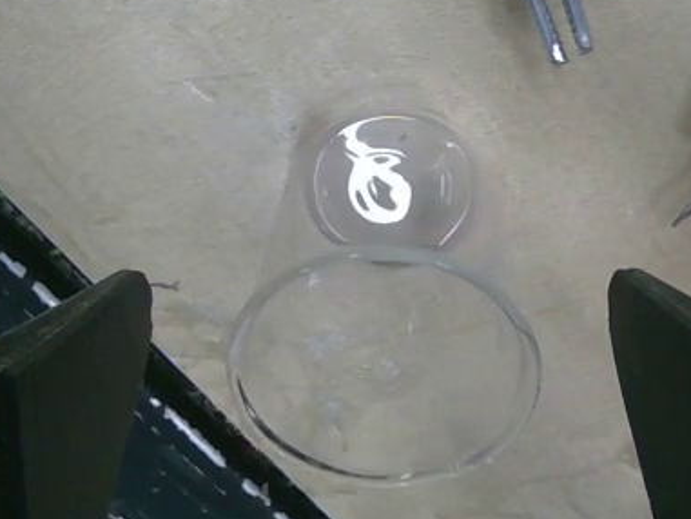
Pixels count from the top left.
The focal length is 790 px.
From where the picture was taken, the point at [356, 236] is about 21 cm away.
The segment joining the point at [80, 260] and the point at [173, 479] has a length of 8 cm.
A string stretched from the point at [468, 291] to the point at [338, 516] would measure 10 cm.
Comparing the point at [173, 479] with the point at [468, 291], the object at greater depth is the point at [173, 479].
Between the point at [82, 113] and the point at [356, 236], the distance is 8 cm.
